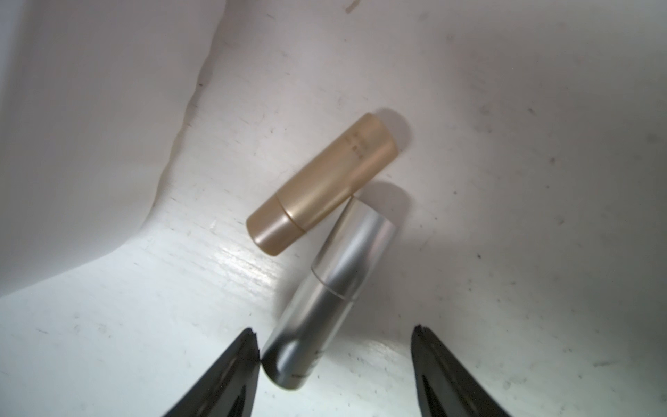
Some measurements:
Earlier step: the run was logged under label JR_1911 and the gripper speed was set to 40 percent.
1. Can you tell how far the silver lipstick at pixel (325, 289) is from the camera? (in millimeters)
About 89 mm.
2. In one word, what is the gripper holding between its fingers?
Nothing
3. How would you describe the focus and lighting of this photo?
The photo is slightly soft, with uneven lighting that leaves the right side in shadow.
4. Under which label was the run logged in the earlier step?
JR_1911
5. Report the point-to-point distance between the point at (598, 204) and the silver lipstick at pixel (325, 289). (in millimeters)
About 123 mm.
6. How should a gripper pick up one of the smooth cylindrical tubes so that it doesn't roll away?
Grip gently across its sides
